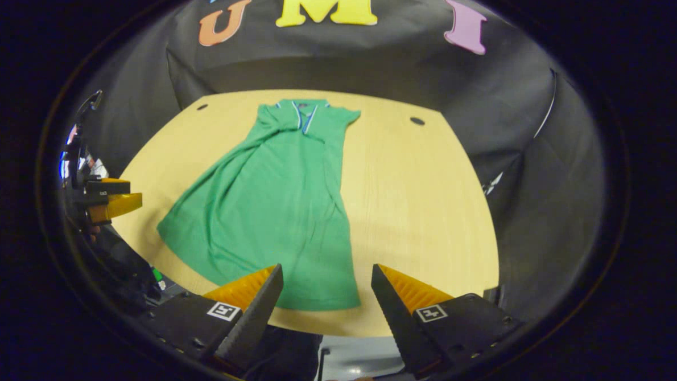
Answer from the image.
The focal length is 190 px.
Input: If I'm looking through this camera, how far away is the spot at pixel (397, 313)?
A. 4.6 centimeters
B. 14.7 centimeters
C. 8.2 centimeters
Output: C
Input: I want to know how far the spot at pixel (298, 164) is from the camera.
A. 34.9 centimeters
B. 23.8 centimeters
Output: A
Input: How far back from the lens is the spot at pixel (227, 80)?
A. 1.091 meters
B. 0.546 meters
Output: B
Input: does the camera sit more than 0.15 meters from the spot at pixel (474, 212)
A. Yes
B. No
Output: A
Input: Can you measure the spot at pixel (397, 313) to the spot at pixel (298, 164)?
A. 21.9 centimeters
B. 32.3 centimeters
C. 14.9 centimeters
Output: B
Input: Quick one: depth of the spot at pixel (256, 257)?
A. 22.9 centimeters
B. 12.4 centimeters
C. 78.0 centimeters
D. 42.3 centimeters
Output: A
